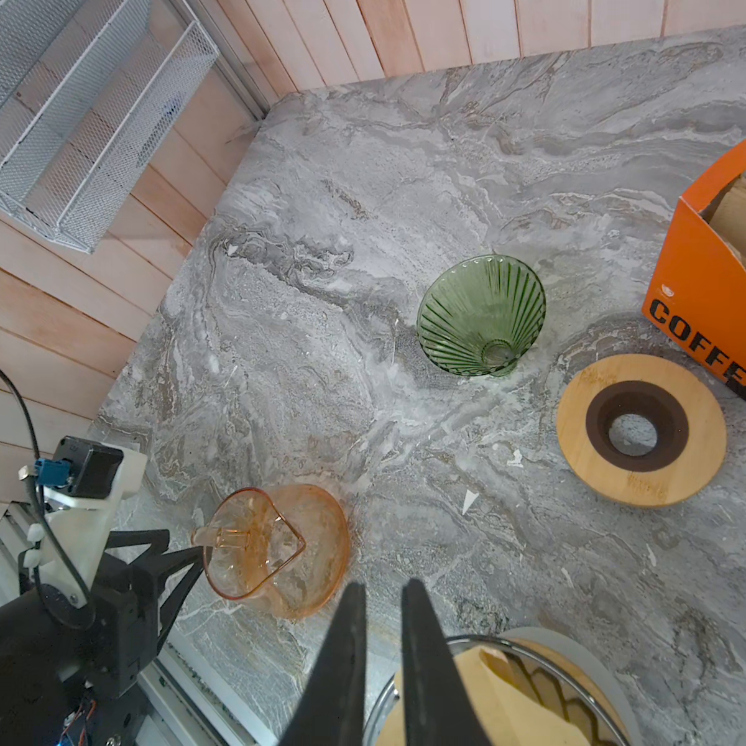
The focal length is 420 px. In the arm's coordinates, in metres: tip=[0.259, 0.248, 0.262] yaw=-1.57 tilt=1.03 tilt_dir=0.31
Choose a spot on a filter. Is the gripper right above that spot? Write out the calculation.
Filter: at (511, 697)
Going straight down, the gripper lands at: (377, 603)
Error right in the picture ≈ 0.009 m
Error up in the picture ≈ -0.028 m
Picture right, in the arm's axes = (cos(yaw), sin(yaw)) = (cos(-1.57), sin(-1.57)) = (0.001, -1.000)
Picture up, in the arm's axes = (-sin(yaw), cos(yaw)) = (1.000, 0.001)
Move = error right * picture right + error up * picture up = 0.009 * (0.001, -1.000) + (-0.028) * (1.000, 0.001) = (-0.028, -0.009) m
Target = tip + move = (0.259, 0.248) + (-0.028, -0.009) = (0.231, 0.239) m
Distance to move = sqrt((-0.028)^2 + (-0.009)^2) = 0.029 m
Lined up (within 0.02 m)? 0.029 >= 0.02, so no
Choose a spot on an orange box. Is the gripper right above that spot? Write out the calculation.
Orange box: at (718, 322)
Going straight down, the gripper lands at: (377, 603)
Error right in the picture ≈ 0.142 m
Error up in the picture ≈ 0.144 m
Picture right, in the arm's axes = (cos(yaw), sin(yaw)) = (cos(-1.57), sin(-1.57)) = (0.001, -1.000)
Picture up, in the arm's axes = (-sin(yaw), cos(yaw)) = (1.000, 0.001)
Move = error right * picture right + error up * picture up = 0.142 * (0.001, -1.000) + 0.144 * (1.000, 0.001) = (0.144, -0.142) m
Target = tip + move = (0.259, 0.248) + (0.144, -0.142) = (0.403, 0.106) m
Distance to move = sqrt(0.144^2 + (-0.142)^2) = 0.202 m
Lined up (within 0.02 m)? 0.202 >= 0.02, so no
